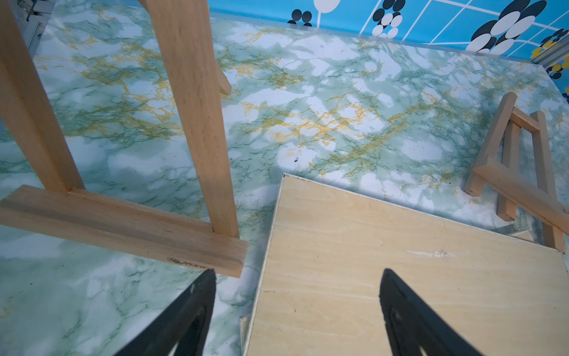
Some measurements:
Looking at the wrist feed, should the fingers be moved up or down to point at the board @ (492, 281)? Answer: down
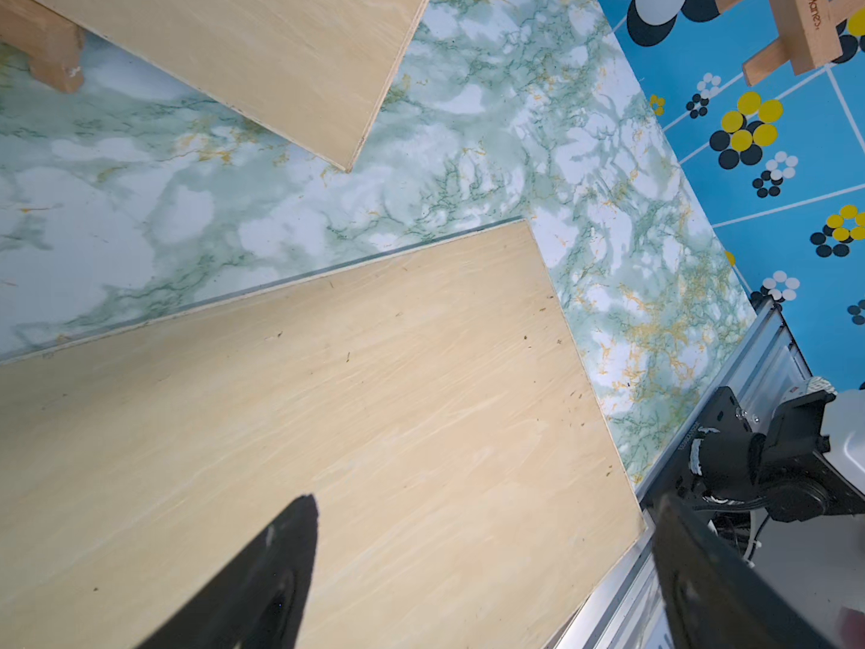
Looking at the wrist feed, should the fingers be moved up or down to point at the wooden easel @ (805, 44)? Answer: up
